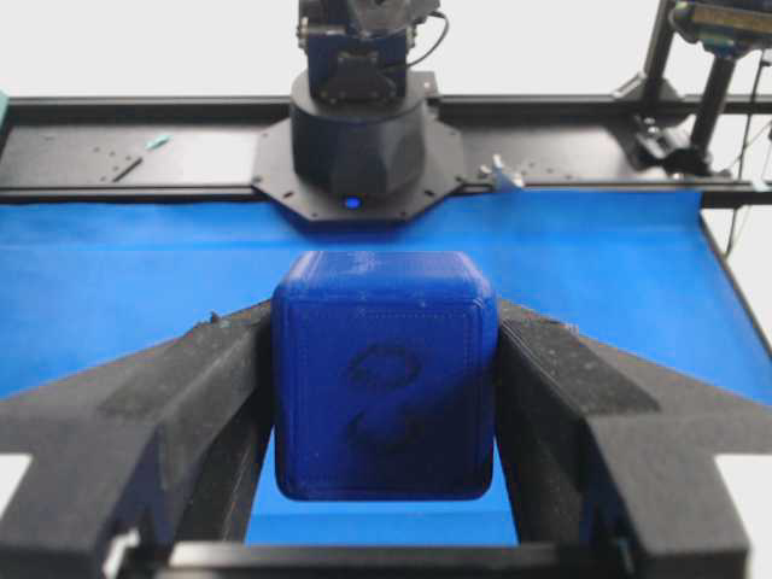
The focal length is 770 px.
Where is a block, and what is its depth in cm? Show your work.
Location: (382, 374)
Opposite edges: (272, 376), (491, 376)
Apparent size = 491 - 272 = 219 px
Real size ≈ 3.9 cm
Depth = focal length × real size / apparent size = 770 × 3.9 / 219 = 13.7 cm
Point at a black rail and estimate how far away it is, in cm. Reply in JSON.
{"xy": [128, 169], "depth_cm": 75.2}
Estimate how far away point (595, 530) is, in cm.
9.2
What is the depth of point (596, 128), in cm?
81.6
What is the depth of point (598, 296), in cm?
62.4
